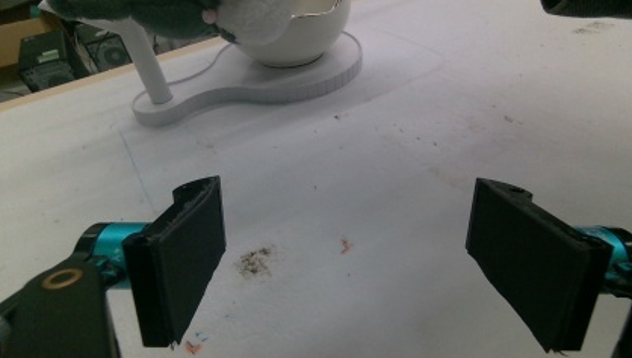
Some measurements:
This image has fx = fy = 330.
the spot at pixel (x=381, y=62) camera depth ... 378 mm
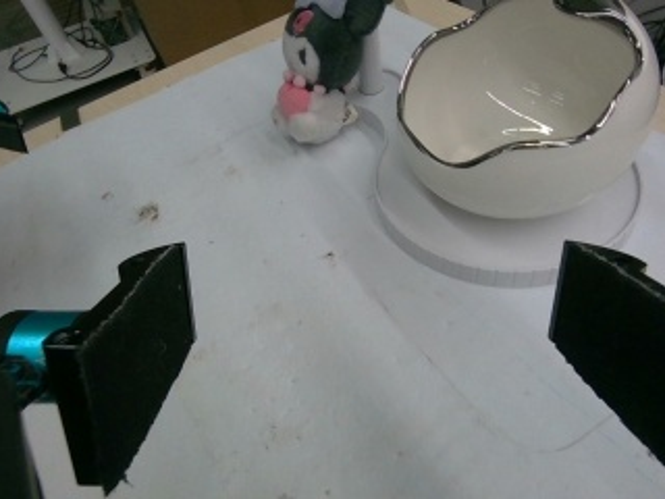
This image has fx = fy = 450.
the bowl at (x=528, y=115) camera depth ... 294 mm
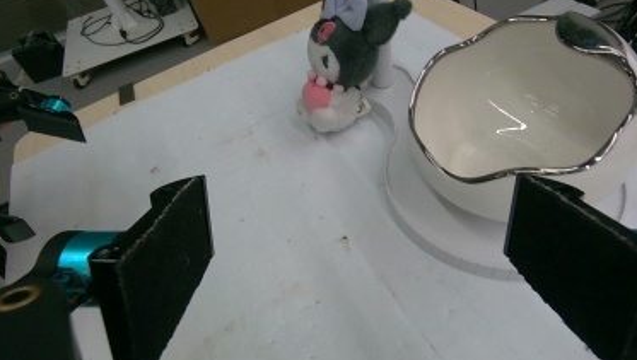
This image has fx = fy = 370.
the plush toy at (x=342, y=48) camera depth ... 292 mm
